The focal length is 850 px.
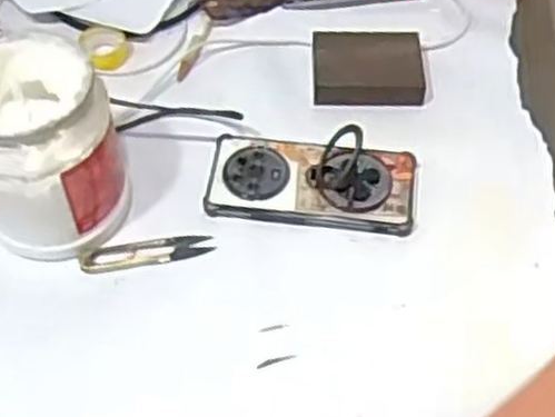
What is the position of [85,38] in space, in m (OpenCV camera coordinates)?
(-0.194, -0.172, 0.855)

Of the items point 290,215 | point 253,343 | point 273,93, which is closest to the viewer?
point 253,343

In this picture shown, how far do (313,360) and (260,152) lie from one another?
19.8 centimetres

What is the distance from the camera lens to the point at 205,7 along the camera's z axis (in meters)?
0.86

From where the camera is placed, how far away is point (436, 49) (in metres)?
0.84

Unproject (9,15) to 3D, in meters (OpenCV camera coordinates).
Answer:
(-0.275, -0.199, 0.870)

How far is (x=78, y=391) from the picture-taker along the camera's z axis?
0.62 m

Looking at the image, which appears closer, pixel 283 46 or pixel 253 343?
pixel 253 343

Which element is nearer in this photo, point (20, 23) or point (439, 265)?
point (439, 265)

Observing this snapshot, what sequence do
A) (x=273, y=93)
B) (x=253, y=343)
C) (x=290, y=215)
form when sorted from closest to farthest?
1. (x=253, y=343)
2. (x=290, y=215)
3. (x=273, y=93)

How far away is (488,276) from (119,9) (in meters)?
0.47

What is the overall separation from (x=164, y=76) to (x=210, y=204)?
0.18m

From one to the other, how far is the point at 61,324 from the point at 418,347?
26.9 centimetres

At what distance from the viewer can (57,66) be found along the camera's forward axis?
0.64m

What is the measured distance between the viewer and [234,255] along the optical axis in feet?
2.27

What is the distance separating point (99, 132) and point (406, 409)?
302 mm

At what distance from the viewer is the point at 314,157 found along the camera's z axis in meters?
0.73

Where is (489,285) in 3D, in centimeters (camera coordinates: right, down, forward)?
(16.8, 6.1, 67.4)

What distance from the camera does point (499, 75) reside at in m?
0.83

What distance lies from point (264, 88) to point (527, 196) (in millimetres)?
268

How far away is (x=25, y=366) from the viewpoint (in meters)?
0.63

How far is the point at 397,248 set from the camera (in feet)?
2.28

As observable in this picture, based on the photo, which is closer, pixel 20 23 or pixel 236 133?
pixel 236 133
